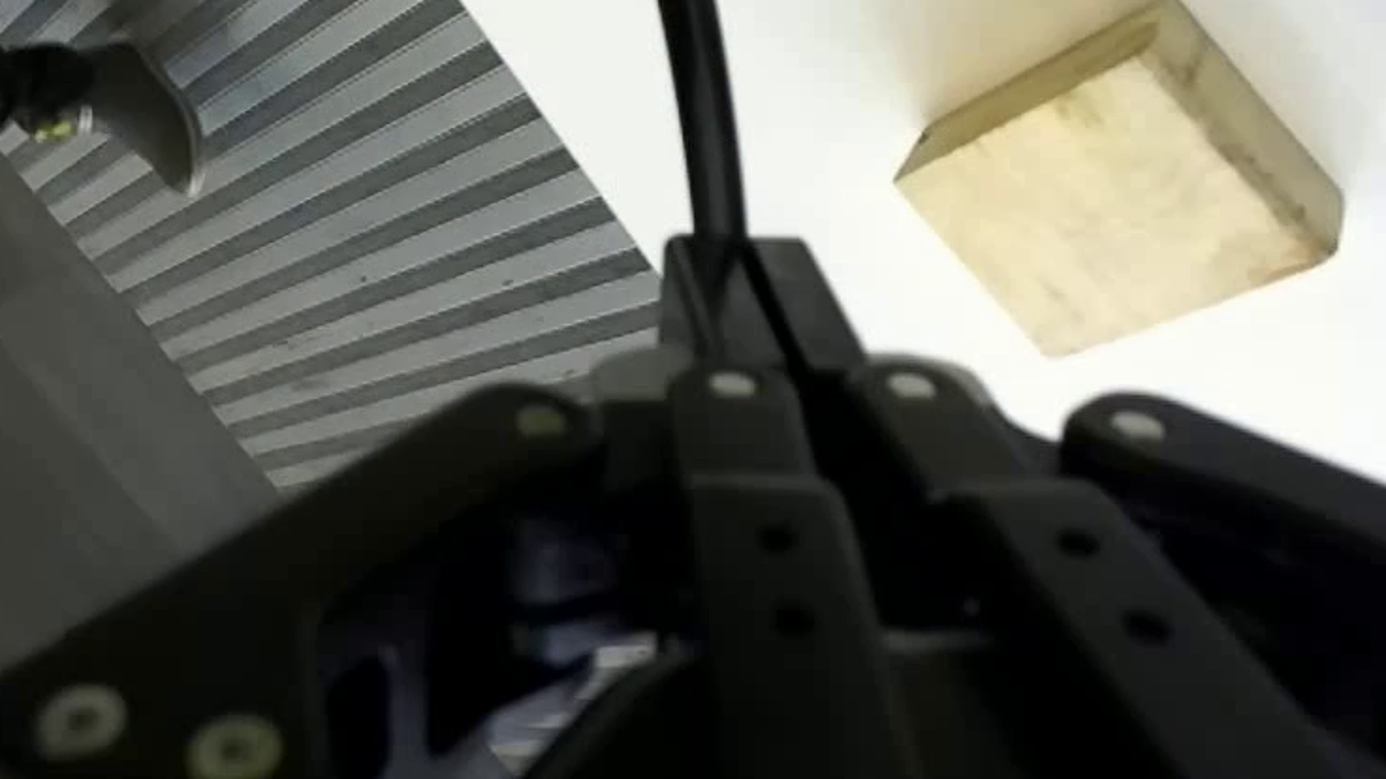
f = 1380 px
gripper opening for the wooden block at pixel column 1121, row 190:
7.9 centimeters.
